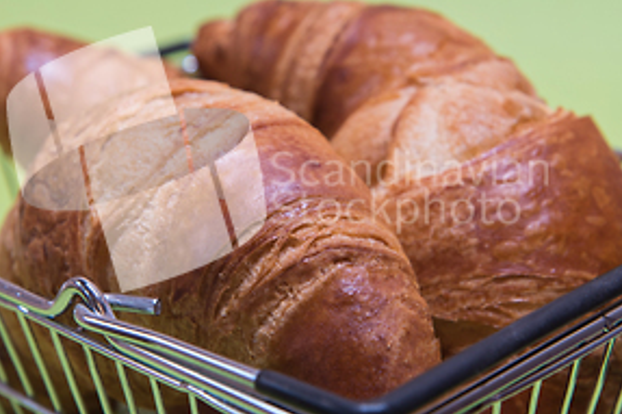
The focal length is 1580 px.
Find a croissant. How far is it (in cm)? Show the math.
Location: (337, 55)
Opposite edges: (193, 50), (527, 81)
Span in pixels = √((527 - 193)² + (81 - 50)²) = 335 px
Physical span ≈ 9.1 cm
Depth = focal length · physical span / span in pixels = 1580 · 9.1 / 335 = 42.9 cm
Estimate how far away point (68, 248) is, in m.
0.340
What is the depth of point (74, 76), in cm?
43.5
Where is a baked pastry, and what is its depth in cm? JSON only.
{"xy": [239, 298], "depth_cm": 31.7}
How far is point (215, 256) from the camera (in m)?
0.319
